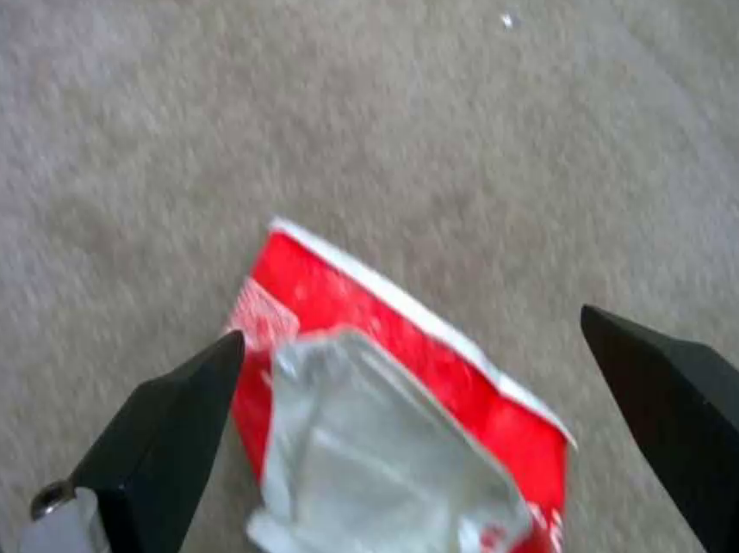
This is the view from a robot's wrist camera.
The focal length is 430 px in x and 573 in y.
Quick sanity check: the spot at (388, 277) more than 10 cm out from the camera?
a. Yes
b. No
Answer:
a
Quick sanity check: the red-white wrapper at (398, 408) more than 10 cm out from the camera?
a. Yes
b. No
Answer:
a
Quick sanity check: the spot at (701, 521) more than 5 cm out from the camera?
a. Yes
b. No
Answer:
a
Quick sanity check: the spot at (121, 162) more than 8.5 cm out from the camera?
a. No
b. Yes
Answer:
b
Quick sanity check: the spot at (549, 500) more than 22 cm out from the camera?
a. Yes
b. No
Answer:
b
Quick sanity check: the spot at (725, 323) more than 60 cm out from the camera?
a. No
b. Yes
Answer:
a
